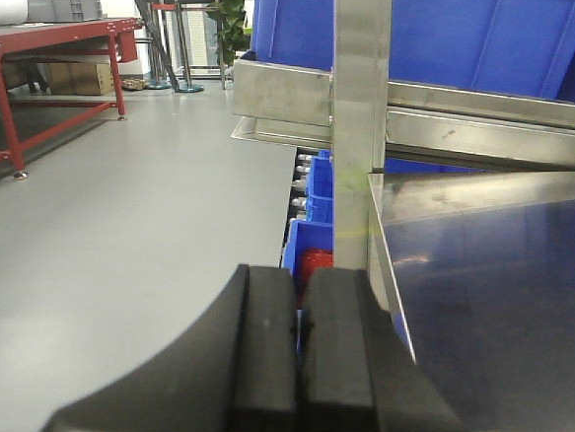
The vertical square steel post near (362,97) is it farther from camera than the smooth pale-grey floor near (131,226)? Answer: No.
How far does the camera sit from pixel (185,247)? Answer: Measured from the camera, pixel (185,247) is 178.1 cm away.
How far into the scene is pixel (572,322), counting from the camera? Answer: The camera sees pixel (572,322) at a depth of 33.2 cm.
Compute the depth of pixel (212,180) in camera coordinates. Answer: The range from the camera to pixel (212,180) is 236.9 cm.
